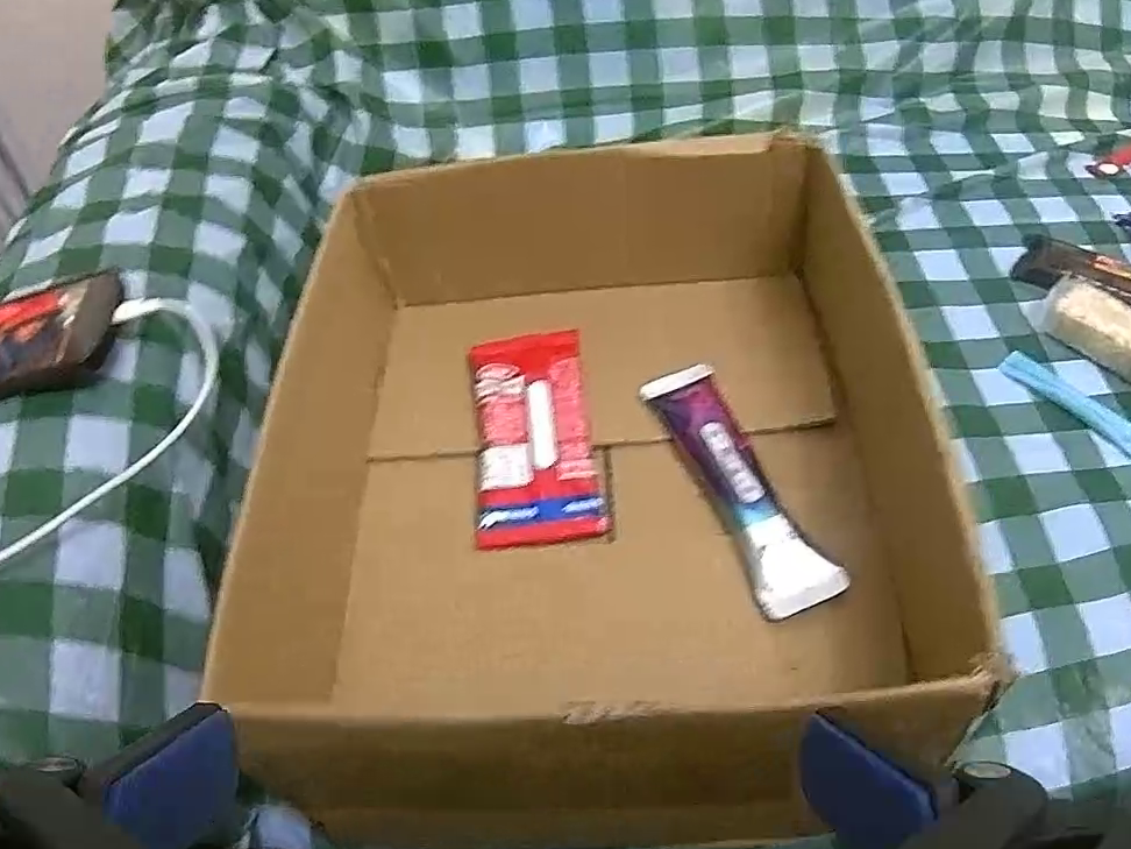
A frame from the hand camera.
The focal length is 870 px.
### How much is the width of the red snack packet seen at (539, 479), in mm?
Somewhere near 57 mm.

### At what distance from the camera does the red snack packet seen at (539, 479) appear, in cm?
Looks like 43.6 cm.

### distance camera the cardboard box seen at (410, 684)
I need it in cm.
About 38.7 cm.

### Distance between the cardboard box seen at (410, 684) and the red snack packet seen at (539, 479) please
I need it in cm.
Straight line: 12.2 cm.

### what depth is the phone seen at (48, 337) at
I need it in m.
I'd estimate 0.376 m.

